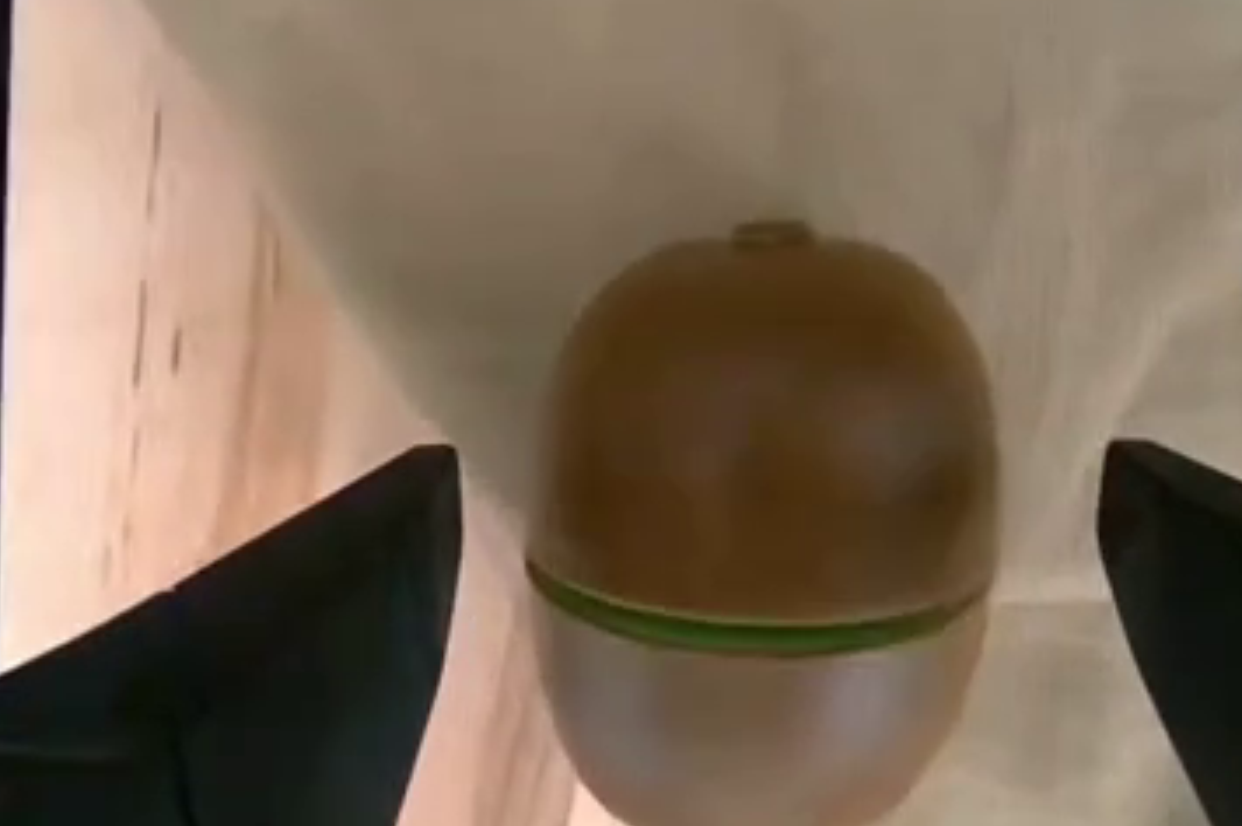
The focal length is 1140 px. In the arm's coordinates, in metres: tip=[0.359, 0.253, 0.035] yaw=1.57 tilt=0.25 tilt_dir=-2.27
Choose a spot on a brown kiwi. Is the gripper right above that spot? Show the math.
Brown kiwi: pixel (760, 554)
Where the gripper would land: (799, 493)
Error right in the image ≈ -0.003 m
Error up in the image ≈ -0.005 m
Image right, in the arm's axes = (cos(yaw), sin(yaw)) = (cos(1.57), sin(1.57)) = (0.001, 1.000)
Image up, in the arm's axes = (-sin(yaw), cos(yaw)) = (-1.000, 0.001)
Move = error right × image right + error up × image up = -0.003 × (0.001, 1.000) + (-0.005) × (-1.000, 0.001) = (0.005, -0.003) m
Goal = tip + move = (0.359, 0.253) + (0.005, -0.003) = (0.364, 0.250) m
Length of the move = √(0.005² + (-0.003)²) = 0.006 m
Lined up (within 0.02 m)? 0.006 < 0.02, so yes
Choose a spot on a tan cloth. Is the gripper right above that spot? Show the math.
Tan cloth: pixel (1159, 1)
Where the gripper would land: (799, 493)
Error right in the image ≈ 0.034 m
Error up in the image ≈ 0.047 m
Image right, in the arm's axes = (cos(yaw), sin(yaw)) = (cos(1.57), sin(1.57)) = (0.001, 1.000)
Image up, in the arm's axes = (-sin(yaw), cos(yaw)) = (-1.000, 0.001)
Move = error right × image right + error up × image up = 0.034 × (0.001, 1.000) + 0.047 × (-1.000, 0.001) = (-0.047, 0.034) m
Goal = tip + move = (0.359, 0.253) + (-0.047, 0.034) = (0.312, 0.287) m
Length of the move = √((-0.047)² + 0.034²) = 0.058 m
Lined up (within 0.02 m)? 0.058 ≥ 0.02, so no
